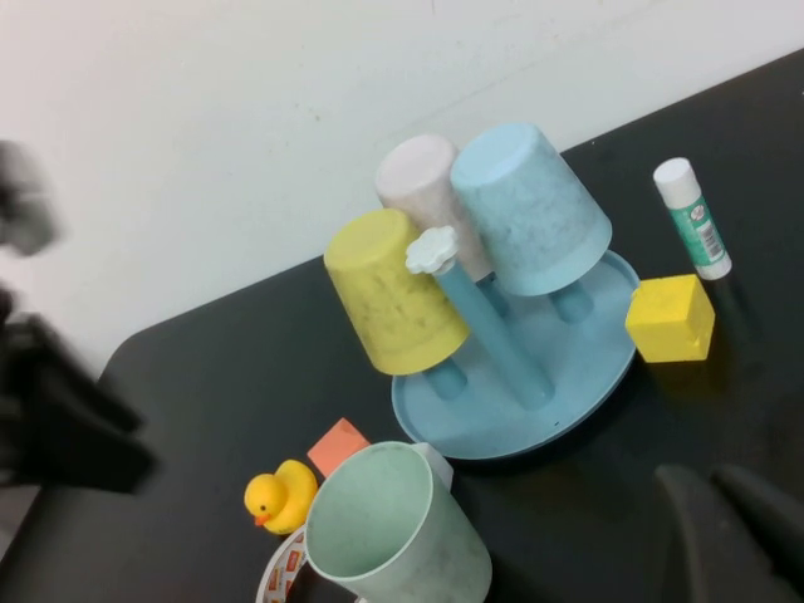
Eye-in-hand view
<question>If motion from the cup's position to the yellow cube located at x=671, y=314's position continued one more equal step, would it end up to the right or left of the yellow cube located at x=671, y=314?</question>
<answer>right</answer>
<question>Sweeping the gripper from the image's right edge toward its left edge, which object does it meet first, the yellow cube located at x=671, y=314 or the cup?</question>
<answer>the yellow cube</answer>
